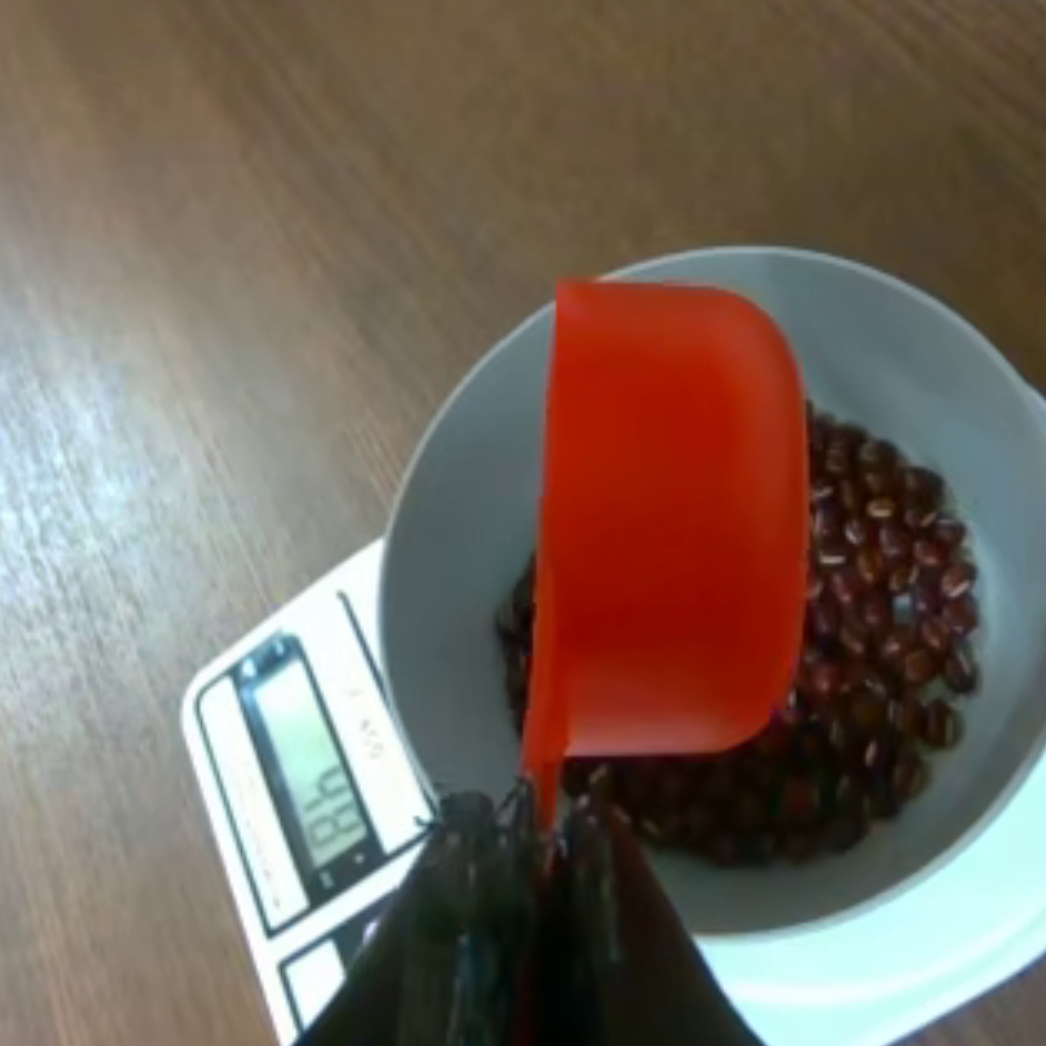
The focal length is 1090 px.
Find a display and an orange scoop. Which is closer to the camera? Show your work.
Display: at (308, 757), depth ≈ 27.0 cm
Orange scoop: at (671, 561), depth ≈ 9.9 cm
Compare the depths: 9.9 < 27.0
Closer to the camera: orange scoop
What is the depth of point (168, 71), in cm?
42.1
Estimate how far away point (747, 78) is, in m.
0.322
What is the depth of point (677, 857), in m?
0.199
